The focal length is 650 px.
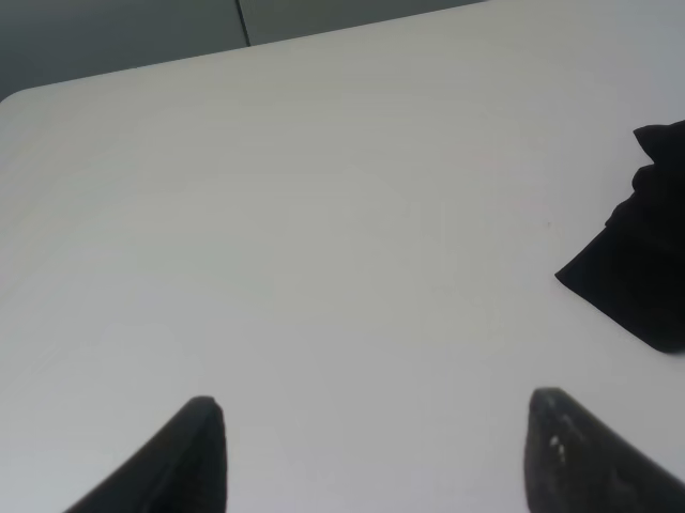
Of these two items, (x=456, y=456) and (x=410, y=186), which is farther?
(x=410, y=186)

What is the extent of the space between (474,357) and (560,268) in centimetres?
9.1

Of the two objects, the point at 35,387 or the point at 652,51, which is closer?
the point at 35,387

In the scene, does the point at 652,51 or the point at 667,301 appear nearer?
the point at 667,301

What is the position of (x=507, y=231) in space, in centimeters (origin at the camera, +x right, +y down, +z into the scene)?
(11.7, -1.5, 45.9)

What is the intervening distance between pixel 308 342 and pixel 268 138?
209 mm

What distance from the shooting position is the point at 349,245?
0.464 m

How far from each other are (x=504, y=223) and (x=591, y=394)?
139 mm

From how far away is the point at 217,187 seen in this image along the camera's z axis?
0.516m

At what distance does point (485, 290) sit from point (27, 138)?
42.3 centimetres

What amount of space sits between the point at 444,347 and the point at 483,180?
0.153 meters

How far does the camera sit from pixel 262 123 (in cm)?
56.3

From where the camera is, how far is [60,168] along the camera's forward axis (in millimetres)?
551

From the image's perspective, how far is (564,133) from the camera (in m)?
0.518

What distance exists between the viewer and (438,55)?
1.981 feet

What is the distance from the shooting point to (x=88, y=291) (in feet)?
1.515

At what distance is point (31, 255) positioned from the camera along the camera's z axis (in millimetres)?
489

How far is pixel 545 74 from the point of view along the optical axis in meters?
0.569

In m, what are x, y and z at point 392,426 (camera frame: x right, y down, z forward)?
(0.029, 0.100, 0.373)

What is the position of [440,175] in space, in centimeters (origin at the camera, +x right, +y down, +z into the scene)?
(7.6, -5.9, 50.2)

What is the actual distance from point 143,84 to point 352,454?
0.418 metres
